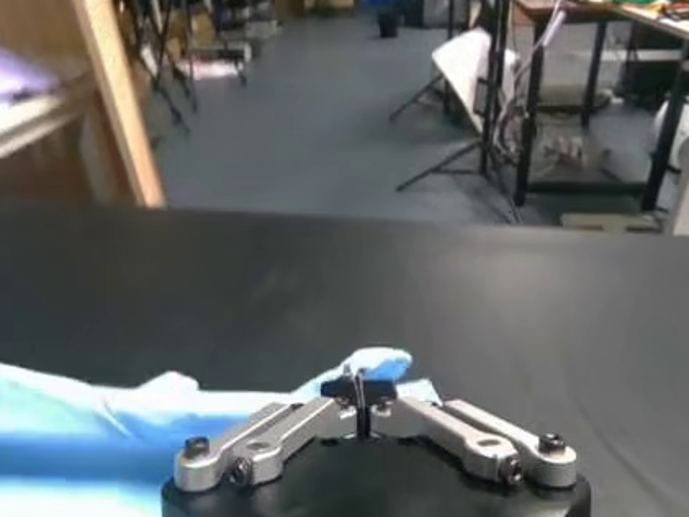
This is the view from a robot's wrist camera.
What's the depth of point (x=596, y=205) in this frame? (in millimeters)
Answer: 2177
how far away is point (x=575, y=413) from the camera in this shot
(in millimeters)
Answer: 298
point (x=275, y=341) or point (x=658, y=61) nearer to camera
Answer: point (x=275, y=341)
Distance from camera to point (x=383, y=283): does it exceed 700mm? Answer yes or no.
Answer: No.
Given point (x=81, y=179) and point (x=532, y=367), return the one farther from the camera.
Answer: point (x=81, y=179)
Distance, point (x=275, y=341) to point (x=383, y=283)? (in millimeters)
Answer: 97
